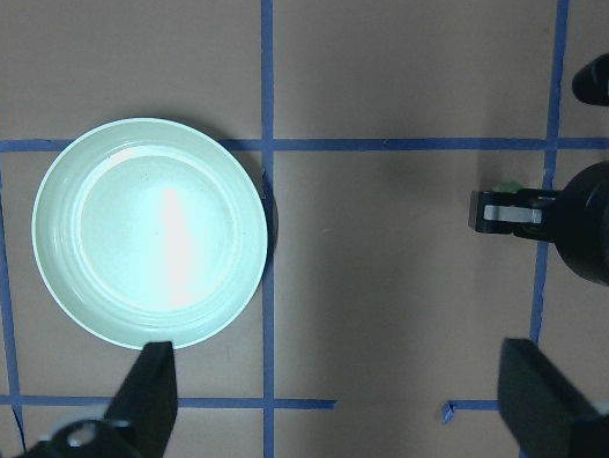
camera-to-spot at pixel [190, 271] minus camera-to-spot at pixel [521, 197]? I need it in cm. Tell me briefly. Something like 12.5 centimeters.
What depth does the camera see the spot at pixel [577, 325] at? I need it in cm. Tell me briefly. Maybe 48.6 centimeters.
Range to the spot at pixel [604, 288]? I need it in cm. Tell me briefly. 47.9 centimeters from the camera.
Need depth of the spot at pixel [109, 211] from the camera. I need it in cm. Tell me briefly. About 46.4 centimeters.
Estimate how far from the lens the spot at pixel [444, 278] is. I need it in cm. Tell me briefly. Roughly 47.8 centimeters.
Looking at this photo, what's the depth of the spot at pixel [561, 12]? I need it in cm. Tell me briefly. Roughly 43.6 centimeters.
